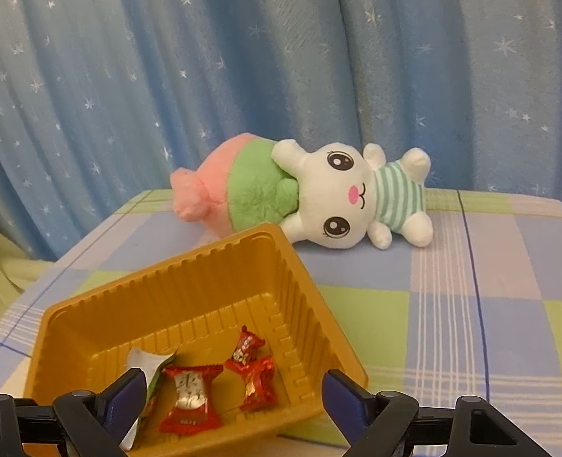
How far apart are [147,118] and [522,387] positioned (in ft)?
2.474

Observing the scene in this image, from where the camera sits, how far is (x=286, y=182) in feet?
1.445

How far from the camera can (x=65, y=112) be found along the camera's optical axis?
0.777 meters

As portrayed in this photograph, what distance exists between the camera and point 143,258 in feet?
1.723

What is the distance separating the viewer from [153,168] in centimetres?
78.6

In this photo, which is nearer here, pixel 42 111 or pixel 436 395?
pixel 436 395

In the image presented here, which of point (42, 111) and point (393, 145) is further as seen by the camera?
point (42, 111)

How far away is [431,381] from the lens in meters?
0.269

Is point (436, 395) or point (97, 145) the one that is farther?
point (97, 145)

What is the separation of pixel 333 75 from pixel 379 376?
42.5cm

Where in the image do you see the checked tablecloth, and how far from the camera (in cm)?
(508,310), 31.0 cm

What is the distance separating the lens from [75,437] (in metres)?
0.060

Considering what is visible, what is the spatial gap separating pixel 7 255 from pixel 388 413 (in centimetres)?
146.2

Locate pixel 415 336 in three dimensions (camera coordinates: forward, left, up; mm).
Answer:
(312, -124, -93)

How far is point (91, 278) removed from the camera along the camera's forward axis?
19.90 inches

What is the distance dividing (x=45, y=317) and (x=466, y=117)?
2.139ft

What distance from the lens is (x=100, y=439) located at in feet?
0.200

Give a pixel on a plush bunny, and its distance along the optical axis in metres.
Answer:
(349,195), 0.407 metres

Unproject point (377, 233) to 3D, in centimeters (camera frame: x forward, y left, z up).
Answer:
(42.7, -11.2, -0.4)
